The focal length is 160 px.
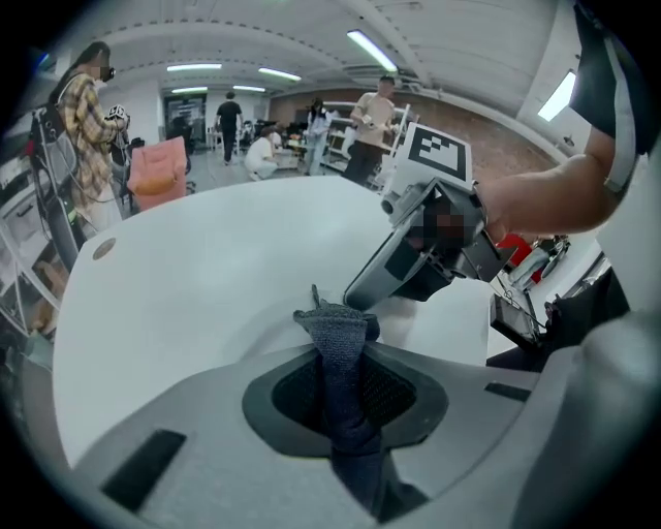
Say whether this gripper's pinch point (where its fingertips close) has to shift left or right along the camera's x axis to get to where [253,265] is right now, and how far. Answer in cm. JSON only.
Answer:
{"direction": "left", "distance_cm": 11.6}

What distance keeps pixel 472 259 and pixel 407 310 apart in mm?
105

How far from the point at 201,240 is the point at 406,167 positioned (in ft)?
0.91

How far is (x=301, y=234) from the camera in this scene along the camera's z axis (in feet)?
0.86

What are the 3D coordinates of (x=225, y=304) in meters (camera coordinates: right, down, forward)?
(-0.118, 0.044, 0.144)

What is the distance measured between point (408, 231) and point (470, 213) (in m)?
0.06

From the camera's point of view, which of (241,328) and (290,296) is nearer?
(241,328)

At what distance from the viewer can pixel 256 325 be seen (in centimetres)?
14.0

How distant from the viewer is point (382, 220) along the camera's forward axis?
0.39 m

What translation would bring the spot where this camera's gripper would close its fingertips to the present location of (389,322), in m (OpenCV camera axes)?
(0.057, 0.018, 0.067)

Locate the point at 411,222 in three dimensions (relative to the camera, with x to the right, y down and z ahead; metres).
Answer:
(0.063, -0.035, 0.122)

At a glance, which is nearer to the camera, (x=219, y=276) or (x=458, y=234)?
(x=458, y=234)

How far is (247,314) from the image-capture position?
145 millimetres

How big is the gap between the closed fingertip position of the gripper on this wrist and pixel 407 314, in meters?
0.12

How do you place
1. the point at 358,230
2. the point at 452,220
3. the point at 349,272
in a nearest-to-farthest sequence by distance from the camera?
the point at 452,220 → the point at 349,272 → the point at 358,230

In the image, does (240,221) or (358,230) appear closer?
(240,221)

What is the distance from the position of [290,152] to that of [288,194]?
3.88 meters

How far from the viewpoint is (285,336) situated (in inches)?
5.57

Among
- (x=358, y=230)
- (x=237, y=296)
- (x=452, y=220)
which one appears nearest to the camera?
(x=452, y=220)

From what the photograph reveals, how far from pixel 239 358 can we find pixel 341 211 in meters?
0.34

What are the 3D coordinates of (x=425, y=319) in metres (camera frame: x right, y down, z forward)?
(0.122, 0.078, 0.192)

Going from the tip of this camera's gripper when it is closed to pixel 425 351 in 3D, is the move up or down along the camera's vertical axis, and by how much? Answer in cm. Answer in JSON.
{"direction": "down", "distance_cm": 5.2}

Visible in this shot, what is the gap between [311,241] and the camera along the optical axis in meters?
0.26

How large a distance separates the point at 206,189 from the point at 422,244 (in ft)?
10.74

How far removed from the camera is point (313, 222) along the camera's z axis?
0.981 ft

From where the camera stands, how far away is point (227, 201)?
27.8 cm

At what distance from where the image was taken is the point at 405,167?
118 mm
